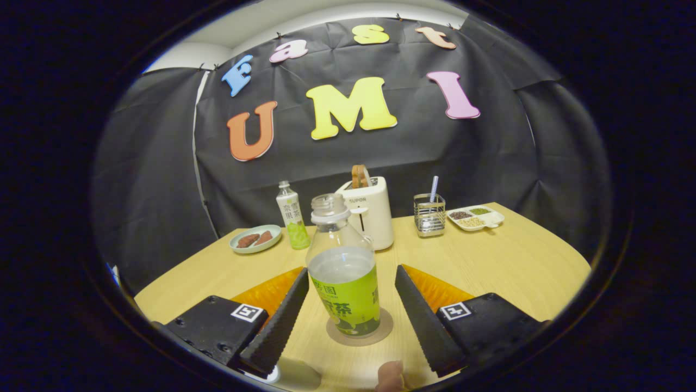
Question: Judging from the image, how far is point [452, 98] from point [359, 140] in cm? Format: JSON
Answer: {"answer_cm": 46.8}

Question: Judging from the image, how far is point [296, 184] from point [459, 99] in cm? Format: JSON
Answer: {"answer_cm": 81.3}

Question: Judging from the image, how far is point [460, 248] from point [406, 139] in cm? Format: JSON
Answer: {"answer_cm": 47.0}

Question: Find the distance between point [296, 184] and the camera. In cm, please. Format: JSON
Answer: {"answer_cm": 67.7}

